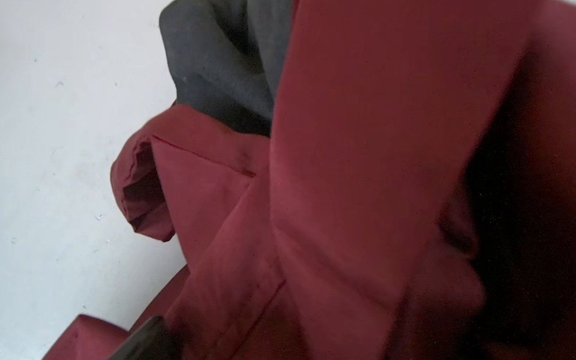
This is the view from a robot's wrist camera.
<question>Is pixel (107, 85) at a shallower depth than pixel (121, 315)?</question>
<answer>no</answer>
<question>Is pixel (36, 22) at a shallower depth than pixel (127, 262)?</question>
<answer>no</answer>
<question>Has pixel (99, 215) got more than 10 cm of space between it and the camera?</question>
<answer>yes</answer>
<question>How far from the camera would you say pixel (71, 74) is (centimeters)?</question>
<answer>Pixel (71, 74) is at a depth of 24.4 cm.</answer>
<question>Tell me the distance between the camera and pixel (38, 234). [centimeters]</question>
<answer>Measured from the camera, pixel (38, 234) is 21.5 cm away.</answer>
<question>Please compute the straight-line distance between pixel (127, 262) and pixel (38, 234). [centimeters]</question>
<answer>Pixel (127, 262) and pixel (38, 234) sit about 6.4 cm from each other.</answer>
